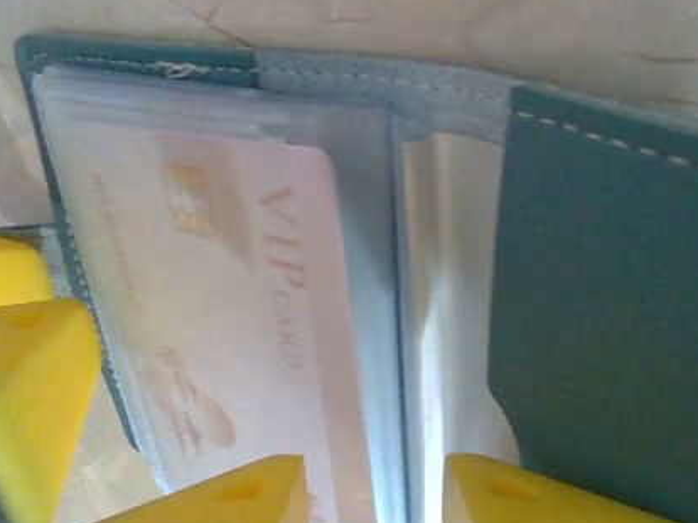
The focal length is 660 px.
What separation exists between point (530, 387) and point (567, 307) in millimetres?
13

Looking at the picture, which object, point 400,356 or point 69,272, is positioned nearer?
point 400,356

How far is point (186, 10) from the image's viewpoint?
0.334 ft

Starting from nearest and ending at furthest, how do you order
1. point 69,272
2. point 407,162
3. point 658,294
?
point 658,294 < point 407,162 < point 69,272

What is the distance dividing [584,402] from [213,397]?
0.070 meters

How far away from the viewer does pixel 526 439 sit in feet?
0.285

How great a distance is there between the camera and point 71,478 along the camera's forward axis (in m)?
0.217

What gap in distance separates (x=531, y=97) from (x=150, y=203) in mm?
64

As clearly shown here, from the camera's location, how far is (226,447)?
128mm

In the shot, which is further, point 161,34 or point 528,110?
point 161,34

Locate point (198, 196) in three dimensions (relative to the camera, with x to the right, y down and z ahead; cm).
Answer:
(-2.3, -1.0, 10.2)

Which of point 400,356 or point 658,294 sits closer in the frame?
point 658,294

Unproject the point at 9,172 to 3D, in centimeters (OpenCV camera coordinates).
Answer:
(-7.8, -2.0, 15.2)

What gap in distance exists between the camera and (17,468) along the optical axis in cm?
10.2

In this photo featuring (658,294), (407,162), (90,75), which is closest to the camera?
(658,294)

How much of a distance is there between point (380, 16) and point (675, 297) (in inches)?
1.95

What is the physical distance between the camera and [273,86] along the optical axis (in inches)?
3.76

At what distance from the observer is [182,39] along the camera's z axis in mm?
105

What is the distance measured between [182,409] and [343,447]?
37mm

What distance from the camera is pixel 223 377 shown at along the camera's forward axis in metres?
0.118

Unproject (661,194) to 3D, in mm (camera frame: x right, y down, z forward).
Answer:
(32, -7, 66)

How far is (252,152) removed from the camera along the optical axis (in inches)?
3.65
